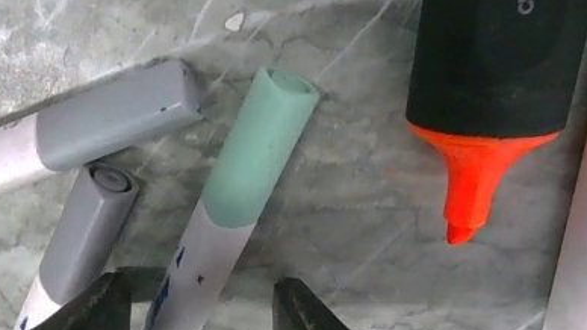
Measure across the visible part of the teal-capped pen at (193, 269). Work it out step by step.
Actual span: about 1.2 cm
Edge pixels: (173, 260), (225, 285)
Apparent span = sqrt((225 - 173)^2 + (285 - 260)^2) = 58 px
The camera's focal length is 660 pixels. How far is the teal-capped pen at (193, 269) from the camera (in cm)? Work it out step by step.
Depth = focal length * actual span / apparent span = 660 * 1.2 / 58 = 13.7 cm
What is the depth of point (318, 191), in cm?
13.7
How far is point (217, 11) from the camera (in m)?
0.118
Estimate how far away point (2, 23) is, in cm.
12.0
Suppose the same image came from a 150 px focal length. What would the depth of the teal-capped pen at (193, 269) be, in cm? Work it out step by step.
Depth = focal length * actual span / apparent span = 150 * 1.2 / 58 = 3.1 cm
